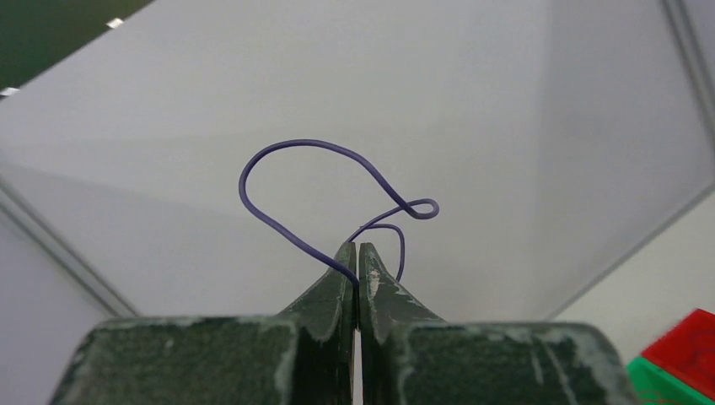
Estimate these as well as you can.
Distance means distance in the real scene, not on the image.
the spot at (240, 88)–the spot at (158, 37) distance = 5.5 inches.
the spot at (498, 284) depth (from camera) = 30.9 inches.
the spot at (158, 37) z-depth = 22.0 inches.
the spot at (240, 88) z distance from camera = 23.6 inches.
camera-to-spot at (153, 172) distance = 23.5 inches.
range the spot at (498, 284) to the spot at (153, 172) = 27.7 inches.
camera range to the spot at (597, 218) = 31.8 inches.
